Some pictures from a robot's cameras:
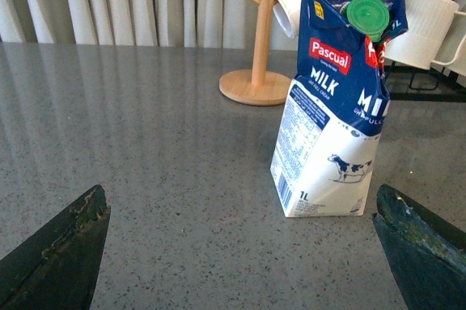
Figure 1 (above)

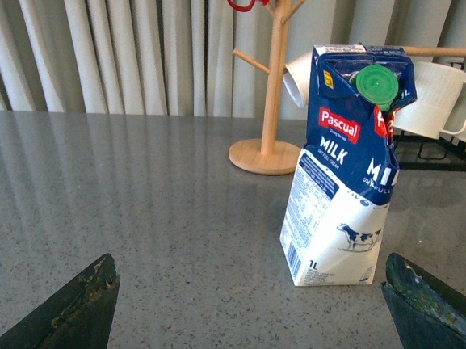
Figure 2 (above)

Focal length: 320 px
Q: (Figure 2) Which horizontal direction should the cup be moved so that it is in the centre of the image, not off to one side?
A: Left
